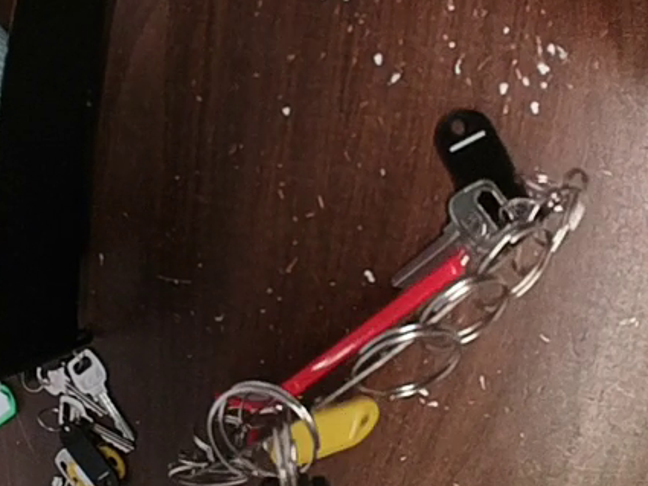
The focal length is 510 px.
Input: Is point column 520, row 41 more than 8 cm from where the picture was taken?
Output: Yes.
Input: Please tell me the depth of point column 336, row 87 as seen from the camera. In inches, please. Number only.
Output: 7.5
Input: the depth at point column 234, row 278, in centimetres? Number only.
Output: 21.3
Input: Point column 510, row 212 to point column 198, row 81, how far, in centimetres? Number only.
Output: 13.7
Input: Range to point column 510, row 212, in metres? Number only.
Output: 0.177
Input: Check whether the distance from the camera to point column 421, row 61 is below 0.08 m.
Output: No.
